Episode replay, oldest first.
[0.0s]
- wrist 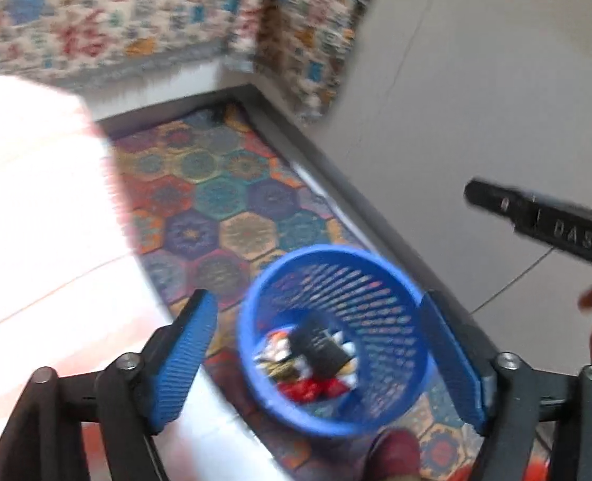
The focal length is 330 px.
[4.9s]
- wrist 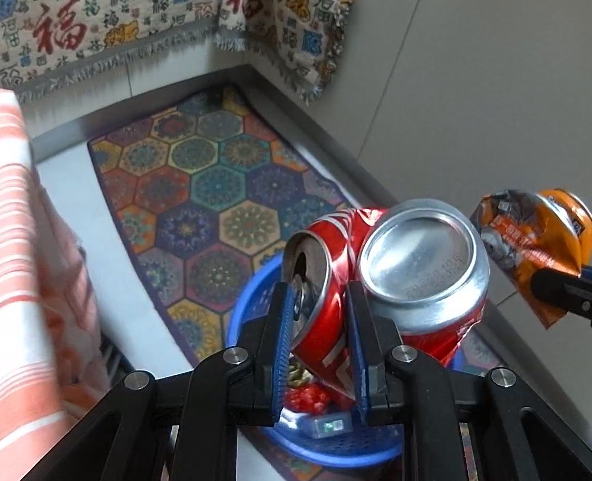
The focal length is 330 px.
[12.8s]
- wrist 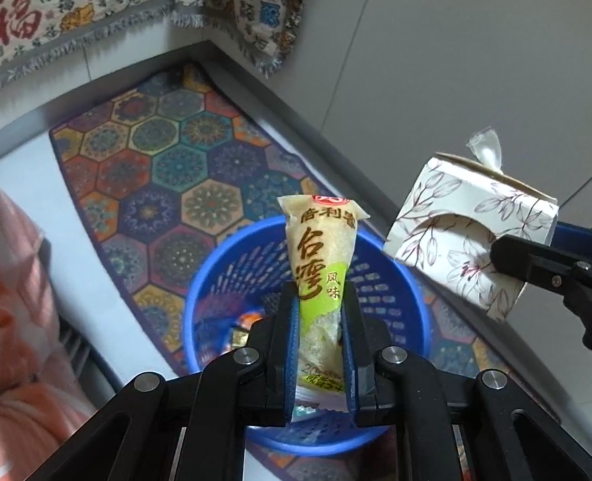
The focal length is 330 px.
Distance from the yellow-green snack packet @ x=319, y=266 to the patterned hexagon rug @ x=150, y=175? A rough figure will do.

65 centimeters

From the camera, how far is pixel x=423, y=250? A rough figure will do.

15 centimeters

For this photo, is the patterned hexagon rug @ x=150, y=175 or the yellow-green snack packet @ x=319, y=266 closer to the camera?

the yellow-green snack packet

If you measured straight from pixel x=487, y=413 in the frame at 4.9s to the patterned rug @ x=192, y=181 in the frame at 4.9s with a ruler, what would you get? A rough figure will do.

74 centimeters

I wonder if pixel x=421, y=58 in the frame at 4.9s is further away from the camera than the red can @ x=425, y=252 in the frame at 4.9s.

yes

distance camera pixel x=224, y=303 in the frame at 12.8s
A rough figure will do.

42 centimeters

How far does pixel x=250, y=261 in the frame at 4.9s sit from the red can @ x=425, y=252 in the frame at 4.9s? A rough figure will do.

53 centimeters

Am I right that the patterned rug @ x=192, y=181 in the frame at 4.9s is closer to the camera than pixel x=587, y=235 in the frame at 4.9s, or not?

no

